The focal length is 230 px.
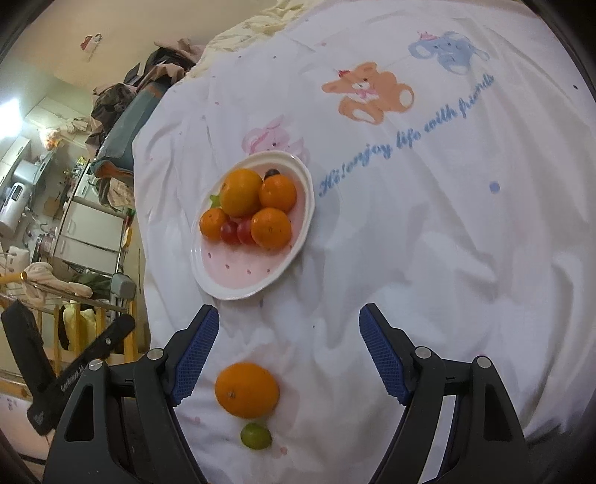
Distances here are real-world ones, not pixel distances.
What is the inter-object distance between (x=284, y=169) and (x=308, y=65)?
237 mm

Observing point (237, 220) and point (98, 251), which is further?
point (98, 251)

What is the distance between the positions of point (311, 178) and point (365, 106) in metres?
0.123

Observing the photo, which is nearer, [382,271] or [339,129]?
[382,271]

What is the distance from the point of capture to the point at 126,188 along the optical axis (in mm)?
690

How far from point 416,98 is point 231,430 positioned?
1.446 feet

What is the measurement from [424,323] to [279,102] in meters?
0.369

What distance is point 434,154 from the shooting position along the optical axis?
17.5 centimetres

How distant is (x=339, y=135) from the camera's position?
0.781 ft

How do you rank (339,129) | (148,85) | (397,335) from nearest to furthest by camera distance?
(397,335), (339,129), (148,85)

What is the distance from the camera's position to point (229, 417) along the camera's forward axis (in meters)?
0.208

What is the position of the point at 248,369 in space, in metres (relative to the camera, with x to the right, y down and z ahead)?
(-0.040, 0.120, 0.202)

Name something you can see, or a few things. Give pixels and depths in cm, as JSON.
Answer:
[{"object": "small green fruit", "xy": [256, 436], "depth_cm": 17.4}, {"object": "white printed bedsheet", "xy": [447, 242], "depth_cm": 15.5}, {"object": "white oval plate", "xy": [304, 223], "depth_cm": 22.5}]

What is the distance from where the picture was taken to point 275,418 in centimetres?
18.7

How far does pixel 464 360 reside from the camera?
117 millimetres

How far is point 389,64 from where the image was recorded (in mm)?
222

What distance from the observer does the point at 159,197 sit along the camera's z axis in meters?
0.415

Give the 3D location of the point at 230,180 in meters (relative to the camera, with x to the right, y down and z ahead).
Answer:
(-0.070, -0.082, 0.261)
